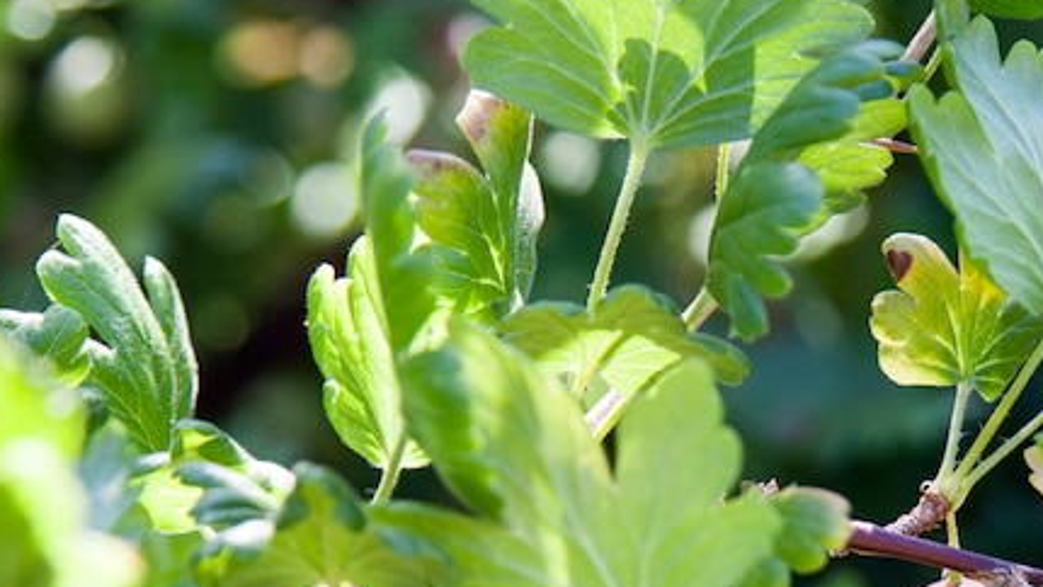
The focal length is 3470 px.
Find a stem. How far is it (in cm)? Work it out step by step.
Pixel: (617, 221)
Opposite edges: (590, 311), (641, 141)
Span in pixels = sqrt((641 - 590)^2 + (311 - 141)^2) = 177 px
Physical span ≈ 1.7 cm
Distance = focal length * physical span / span in pixels = 3470 * 1.7 / 177 = 33.3 cm
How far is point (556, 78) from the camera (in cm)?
34.6
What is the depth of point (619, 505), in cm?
31.5
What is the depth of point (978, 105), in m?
0.34
